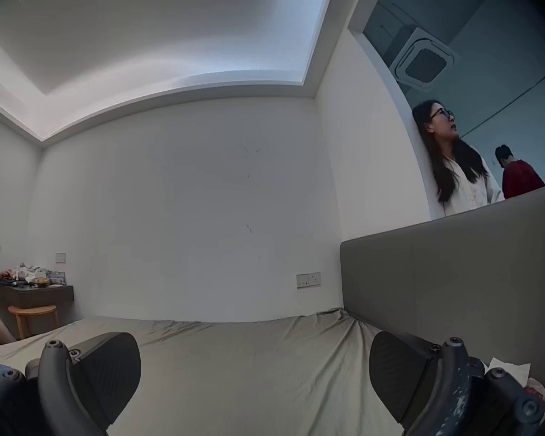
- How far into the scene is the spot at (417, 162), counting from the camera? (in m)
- 0.696 meters.
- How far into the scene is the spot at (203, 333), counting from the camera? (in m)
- 1.009 meters.
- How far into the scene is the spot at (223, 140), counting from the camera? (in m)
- 1.535 meters.
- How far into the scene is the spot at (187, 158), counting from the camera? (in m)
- 1.470 meters.
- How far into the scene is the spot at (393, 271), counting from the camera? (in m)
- 0.792 meters.
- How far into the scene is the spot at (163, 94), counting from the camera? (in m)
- 1.434 meters.
